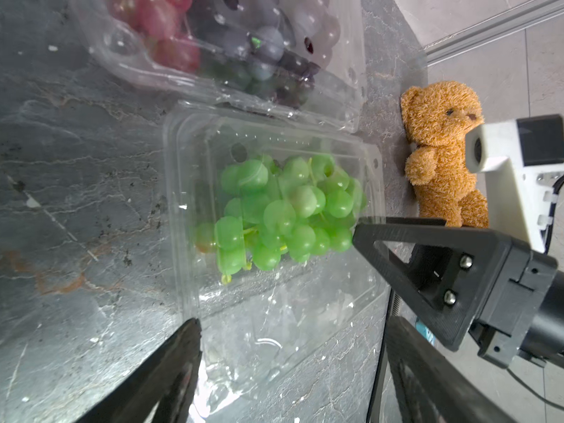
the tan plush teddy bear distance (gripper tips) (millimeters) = 433
